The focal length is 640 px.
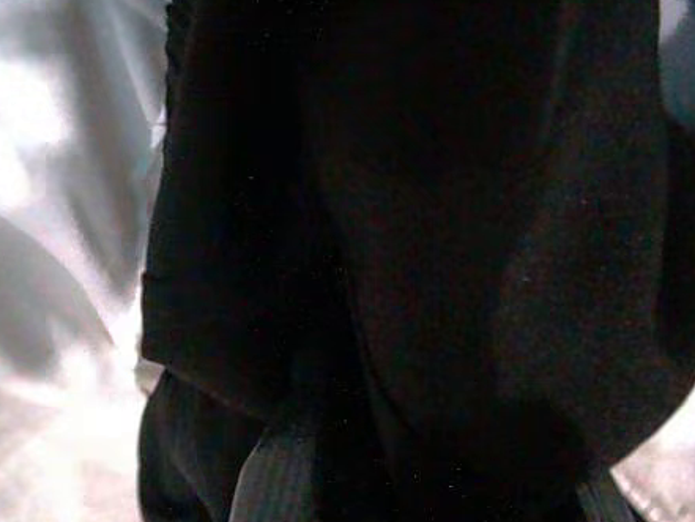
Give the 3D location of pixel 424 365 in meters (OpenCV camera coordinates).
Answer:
(0.007, 0.010, 0.058)

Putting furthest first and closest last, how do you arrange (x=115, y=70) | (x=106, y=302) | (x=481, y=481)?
(x=106, y=302)
(x=115, y=70)
(x=481, y=481)

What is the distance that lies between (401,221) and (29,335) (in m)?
0.301

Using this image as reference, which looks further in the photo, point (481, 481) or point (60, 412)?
point (60, 412)

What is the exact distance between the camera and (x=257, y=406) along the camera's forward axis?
82 mm

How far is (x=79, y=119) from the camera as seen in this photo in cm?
26.3

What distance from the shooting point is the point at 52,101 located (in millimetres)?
253

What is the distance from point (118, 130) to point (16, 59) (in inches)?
2.10

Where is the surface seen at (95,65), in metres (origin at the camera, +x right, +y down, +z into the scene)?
(-0.101, -0.079, 0.258)

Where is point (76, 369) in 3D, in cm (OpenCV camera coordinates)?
(-14.8, 5.9, 34.7)

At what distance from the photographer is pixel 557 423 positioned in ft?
0.188

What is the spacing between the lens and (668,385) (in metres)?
0.062

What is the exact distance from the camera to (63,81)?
0.825ft

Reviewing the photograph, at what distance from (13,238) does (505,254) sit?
0.877 feet

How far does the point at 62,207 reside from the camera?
0.916ft

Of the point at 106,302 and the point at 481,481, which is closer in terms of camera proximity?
the point at 481,481

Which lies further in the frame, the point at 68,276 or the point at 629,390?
the point at 68,276

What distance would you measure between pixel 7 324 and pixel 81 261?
0.045m

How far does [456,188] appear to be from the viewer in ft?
0.193

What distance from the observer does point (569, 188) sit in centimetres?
5.8

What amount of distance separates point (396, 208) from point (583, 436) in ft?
0.088

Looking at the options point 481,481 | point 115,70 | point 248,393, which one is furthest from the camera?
point 115,70
